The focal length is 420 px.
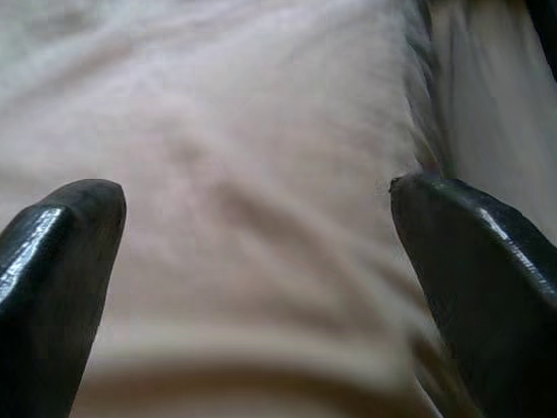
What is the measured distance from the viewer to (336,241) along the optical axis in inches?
7.84

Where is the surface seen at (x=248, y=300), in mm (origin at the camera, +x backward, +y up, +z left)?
(-178, -40, 13)

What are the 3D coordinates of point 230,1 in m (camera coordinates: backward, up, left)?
(-0.452, 0.231, 0.054)

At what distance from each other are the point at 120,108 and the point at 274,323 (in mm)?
240

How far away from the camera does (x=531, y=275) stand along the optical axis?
6.2 centimetres

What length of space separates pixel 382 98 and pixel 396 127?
0.101ft

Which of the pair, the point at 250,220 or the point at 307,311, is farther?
the point at 250,220

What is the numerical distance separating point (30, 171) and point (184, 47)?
192mm

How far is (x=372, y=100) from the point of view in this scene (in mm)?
291

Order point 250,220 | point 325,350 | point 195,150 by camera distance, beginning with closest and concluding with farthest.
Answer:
point 325,350
point 250,220
point 195,150

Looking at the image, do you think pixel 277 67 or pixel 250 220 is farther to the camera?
pixel 277 67

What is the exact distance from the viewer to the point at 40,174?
0.900ft

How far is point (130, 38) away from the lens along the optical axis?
419 millimetres

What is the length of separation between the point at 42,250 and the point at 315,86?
0.273 metres

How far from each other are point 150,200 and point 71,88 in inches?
7.65

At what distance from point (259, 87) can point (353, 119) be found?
0.085 metres

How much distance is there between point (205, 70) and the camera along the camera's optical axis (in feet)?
1.164

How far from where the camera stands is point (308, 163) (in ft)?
0.809

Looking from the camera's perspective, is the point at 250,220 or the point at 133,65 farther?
the point at 133,65

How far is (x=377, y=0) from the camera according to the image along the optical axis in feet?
1.319

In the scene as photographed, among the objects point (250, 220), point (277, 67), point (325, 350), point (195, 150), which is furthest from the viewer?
point (277, 67)

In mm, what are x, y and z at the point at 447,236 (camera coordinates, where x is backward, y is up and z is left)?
(-81, -5, -33)

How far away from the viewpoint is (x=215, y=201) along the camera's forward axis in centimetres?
23.1
